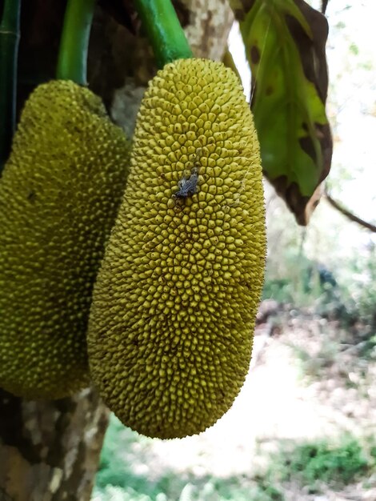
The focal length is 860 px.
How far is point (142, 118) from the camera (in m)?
0.620
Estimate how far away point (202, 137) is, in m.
0.598
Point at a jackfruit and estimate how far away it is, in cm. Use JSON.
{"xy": [181, 258], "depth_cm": 59.4}
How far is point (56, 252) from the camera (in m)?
0.653
